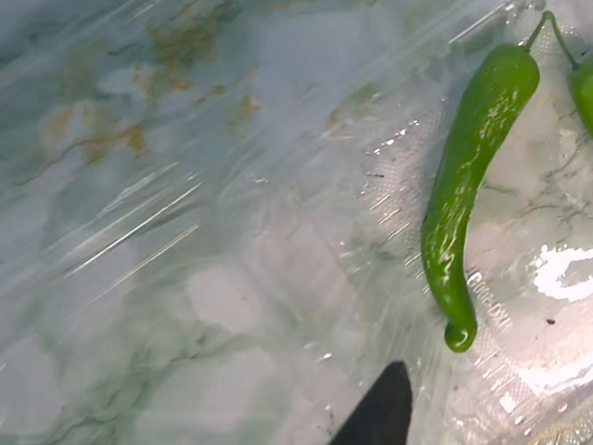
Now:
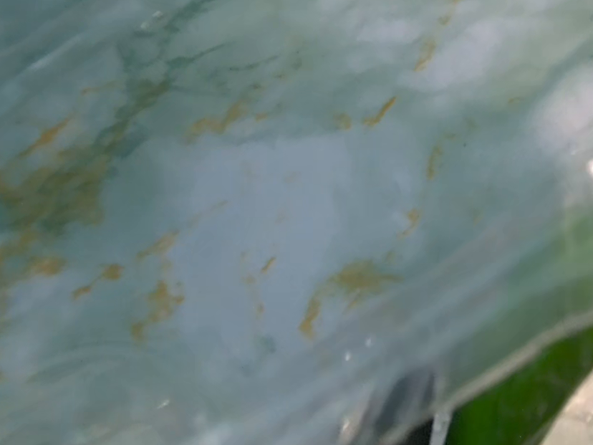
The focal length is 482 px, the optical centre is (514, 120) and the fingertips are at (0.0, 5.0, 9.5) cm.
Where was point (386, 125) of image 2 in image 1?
[378, 7]
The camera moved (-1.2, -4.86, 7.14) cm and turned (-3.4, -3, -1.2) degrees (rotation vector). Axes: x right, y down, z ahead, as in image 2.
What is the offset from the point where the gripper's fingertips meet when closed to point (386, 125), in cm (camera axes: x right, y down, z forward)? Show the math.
Same point in image 1: (378, 7)
Lens distortion: small, but non-square pixels can throw off triangulation
Depth ~ 9.5 cm
Right of the camera = (x - centre x) * depth / focal length = (386 - 514) * 9.5 / 482 = -2.5 cm
Down from the camera = (y - centre y) * depth / focal length = (125 - 120) * 9.5 / 482 = 0.1 cm
Offset = (right, down, depth) - fingertips = (-2.5, 0.1, 9.5) - (0.0, 5.0, 9.5) = (-2.5, -4.9, 0.0) cm
Would closing now pinch that exact spot? no
